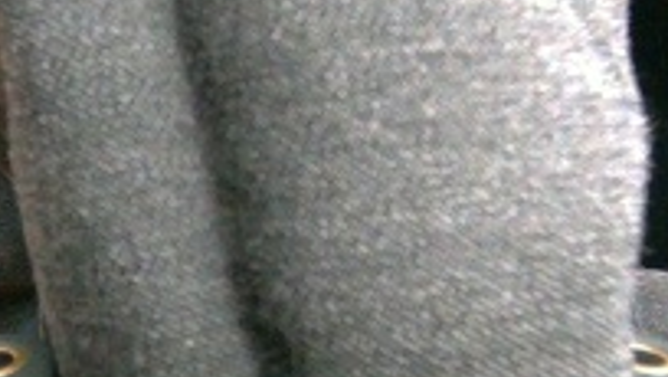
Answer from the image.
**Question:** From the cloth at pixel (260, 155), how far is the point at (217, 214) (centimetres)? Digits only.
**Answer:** 0.7

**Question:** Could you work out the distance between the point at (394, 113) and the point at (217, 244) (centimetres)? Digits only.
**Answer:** 1.9

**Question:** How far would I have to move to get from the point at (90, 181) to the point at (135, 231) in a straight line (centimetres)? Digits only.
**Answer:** 0.6

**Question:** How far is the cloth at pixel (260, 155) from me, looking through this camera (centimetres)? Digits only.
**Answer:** 5.9

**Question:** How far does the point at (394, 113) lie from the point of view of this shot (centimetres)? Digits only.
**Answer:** 5.8

